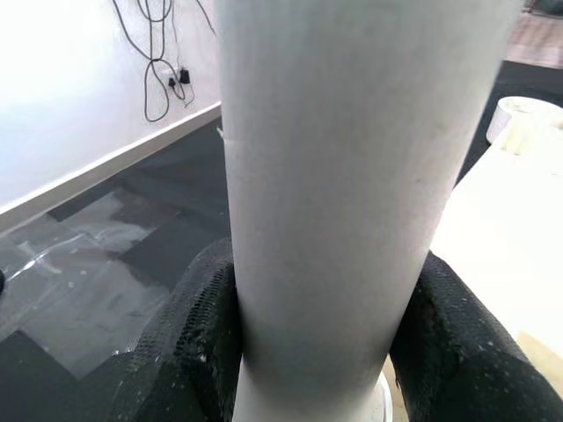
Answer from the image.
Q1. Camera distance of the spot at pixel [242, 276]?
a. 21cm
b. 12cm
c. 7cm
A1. c. 7cm

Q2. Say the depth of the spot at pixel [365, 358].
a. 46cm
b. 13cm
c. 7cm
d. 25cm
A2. c. 7cm

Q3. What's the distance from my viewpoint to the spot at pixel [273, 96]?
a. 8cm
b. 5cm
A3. b. 5cm

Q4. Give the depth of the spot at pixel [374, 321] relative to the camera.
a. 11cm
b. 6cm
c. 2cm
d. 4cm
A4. b. 6cm

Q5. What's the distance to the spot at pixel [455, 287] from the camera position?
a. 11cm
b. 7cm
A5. b. 7cm

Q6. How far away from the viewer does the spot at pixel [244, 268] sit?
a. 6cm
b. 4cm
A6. a. 6cm

